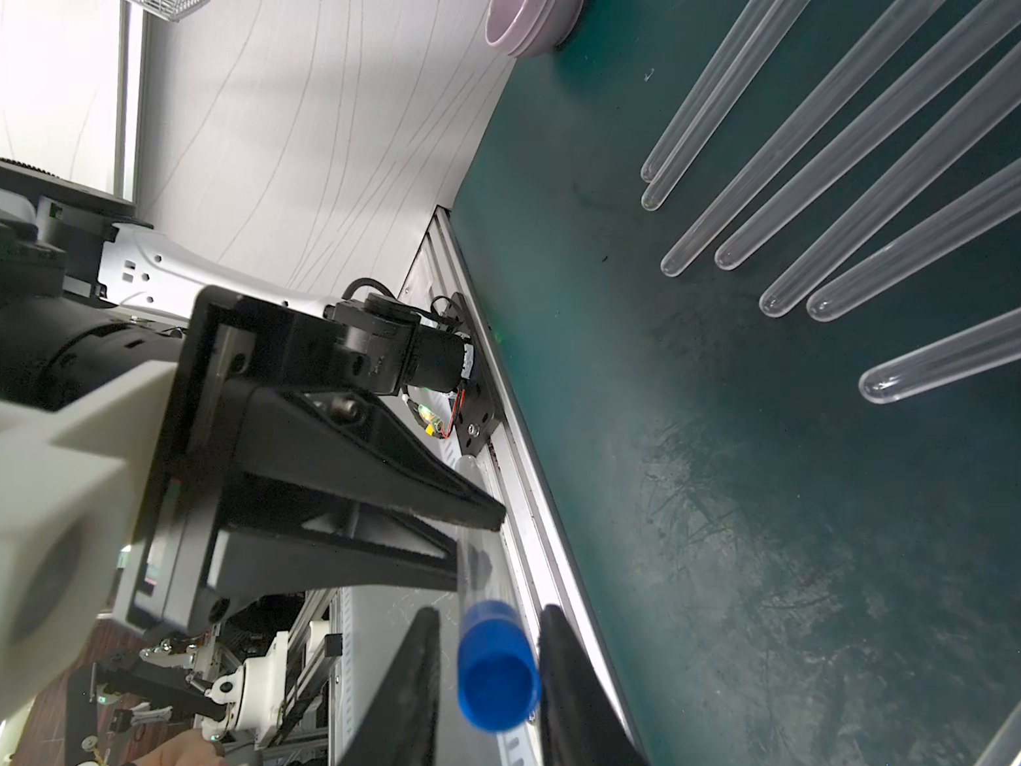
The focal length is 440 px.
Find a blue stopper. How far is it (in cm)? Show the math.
Location: (498, 679)
Opposite edges: (458, 671), (534, 660)
Apparent span = √((534 - 458)² + (671 - 660)²) = 77 px
True span ≈ 1.3 cm
Distance from the camera = focal length · true span / apparent span = 440 · 1.3 / 77 = 7.4 cm
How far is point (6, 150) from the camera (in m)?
0.518
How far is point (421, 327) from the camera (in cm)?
43.3
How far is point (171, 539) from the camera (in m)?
0.122
